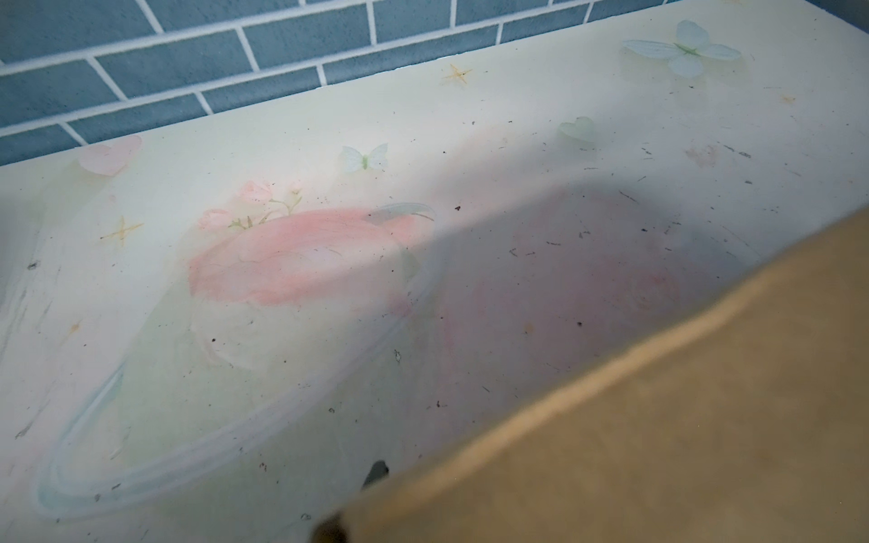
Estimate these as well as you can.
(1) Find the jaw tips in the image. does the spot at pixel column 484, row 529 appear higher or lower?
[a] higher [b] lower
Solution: b
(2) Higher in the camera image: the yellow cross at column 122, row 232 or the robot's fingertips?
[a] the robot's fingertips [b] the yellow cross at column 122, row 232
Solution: b
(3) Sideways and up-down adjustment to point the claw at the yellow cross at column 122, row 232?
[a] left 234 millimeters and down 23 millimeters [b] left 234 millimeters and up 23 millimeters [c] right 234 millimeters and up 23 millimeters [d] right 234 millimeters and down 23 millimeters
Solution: b
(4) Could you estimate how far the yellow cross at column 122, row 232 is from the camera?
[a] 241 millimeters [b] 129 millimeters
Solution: a
